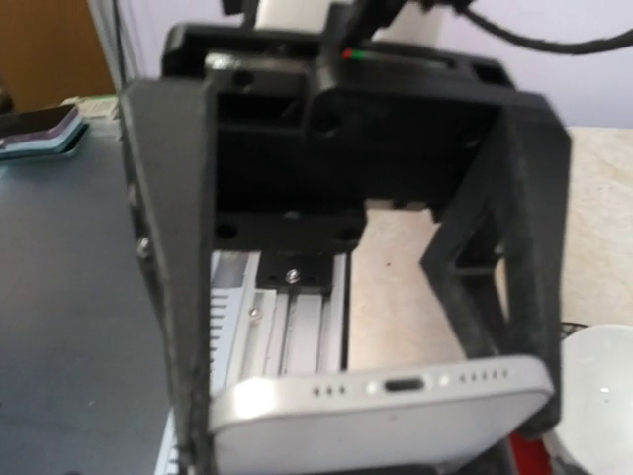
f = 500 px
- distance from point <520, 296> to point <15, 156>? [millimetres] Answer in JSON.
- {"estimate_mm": 682}
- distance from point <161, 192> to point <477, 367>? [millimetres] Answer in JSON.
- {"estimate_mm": 69}
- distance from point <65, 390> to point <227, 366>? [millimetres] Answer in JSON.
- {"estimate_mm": 141}
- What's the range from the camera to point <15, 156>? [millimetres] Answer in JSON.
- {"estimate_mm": 615}
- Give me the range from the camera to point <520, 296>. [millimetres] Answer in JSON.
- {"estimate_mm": 116}
